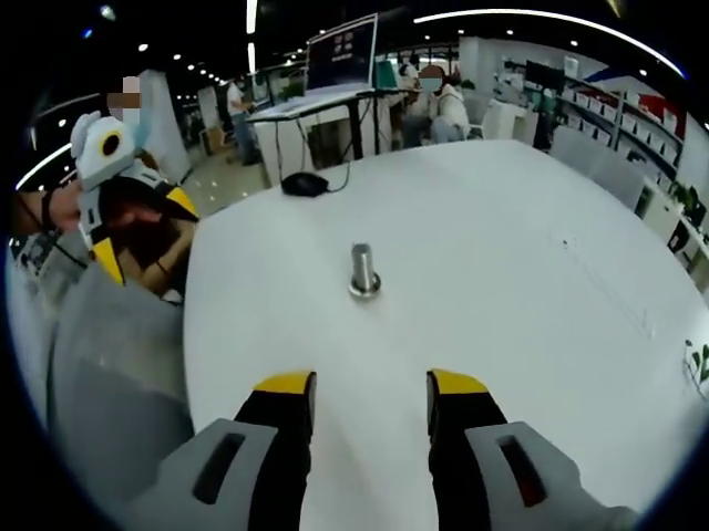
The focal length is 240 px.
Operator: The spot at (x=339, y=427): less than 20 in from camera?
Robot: yes
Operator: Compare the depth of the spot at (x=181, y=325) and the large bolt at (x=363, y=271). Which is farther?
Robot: the spot at (x=181, y=325)
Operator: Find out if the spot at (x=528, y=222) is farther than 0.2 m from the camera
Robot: yes
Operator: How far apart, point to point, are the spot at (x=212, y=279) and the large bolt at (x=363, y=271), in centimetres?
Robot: around 25.1 cm
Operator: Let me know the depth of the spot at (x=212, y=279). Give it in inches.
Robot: around 12.3 in
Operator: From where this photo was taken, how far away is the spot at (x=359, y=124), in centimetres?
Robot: around 71.4 cm
